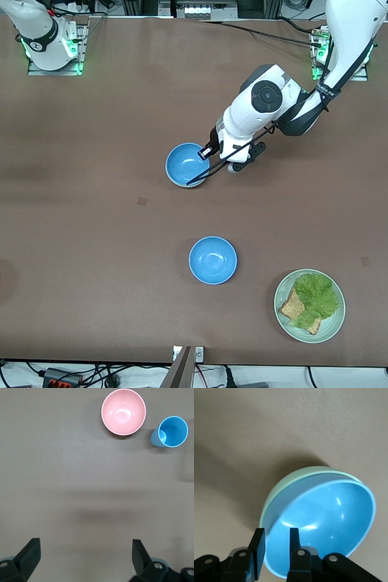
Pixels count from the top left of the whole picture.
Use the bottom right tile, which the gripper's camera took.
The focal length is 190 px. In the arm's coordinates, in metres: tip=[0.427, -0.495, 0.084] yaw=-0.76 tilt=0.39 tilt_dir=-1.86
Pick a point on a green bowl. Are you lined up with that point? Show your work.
Green bowl: pixel (287, 482)
Where the gripper would land: (268, 487)
Offset right in the picture ≈ 0.017 m
Offset up in the picture ≈ 0.031 m
Picture right, in the arm's axes = (cos(yaw), sin(yaw)) = (cos(-0.76), sin(-0.76)) = (0.725, -0.689)
Picture up, in the arm's axes = (-sin(yaw), cos(yaw)) = (0.689, 0.725)
Move = offset right * picture right + offset up * picture up = 0.017 * (0.725, -0.689) + 0.031 * (0.689, 0.725) = (0.034, 0.011) m
New position = tip + move = (0.427, -0.495) + (0.034, 0.011) = (0.461, -0.484) m
Length of the move = sqrt(0.034^2 + 0.011^2) = 0.036 m
Lined up (within 0.02 m)? 0.036 >= 0.02, so no
